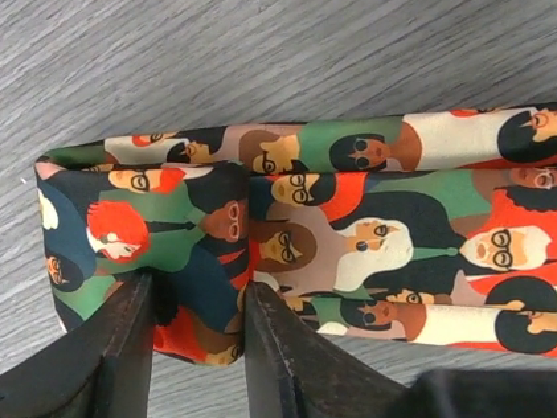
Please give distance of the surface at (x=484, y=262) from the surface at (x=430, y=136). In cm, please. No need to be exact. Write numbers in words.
three centimetres
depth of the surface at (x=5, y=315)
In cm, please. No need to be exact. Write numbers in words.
nineteen centimetres
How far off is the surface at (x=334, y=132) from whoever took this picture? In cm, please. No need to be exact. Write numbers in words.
fifteen centimetres
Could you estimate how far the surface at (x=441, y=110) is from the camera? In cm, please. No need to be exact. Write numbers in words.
fifteen centimetres
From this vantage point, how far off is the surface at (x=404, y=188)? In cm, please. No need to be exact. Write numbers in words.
fourteen centimetres
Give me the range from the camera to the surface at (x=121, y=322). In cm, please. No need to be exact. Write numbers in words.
eleven centimetres
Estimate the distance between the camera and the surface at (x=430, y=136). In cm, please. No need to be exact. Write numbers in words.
fourteen centimetres
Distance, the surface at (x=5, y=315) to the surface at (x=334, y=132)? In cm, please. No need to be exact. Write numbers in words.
thirteen centimetres
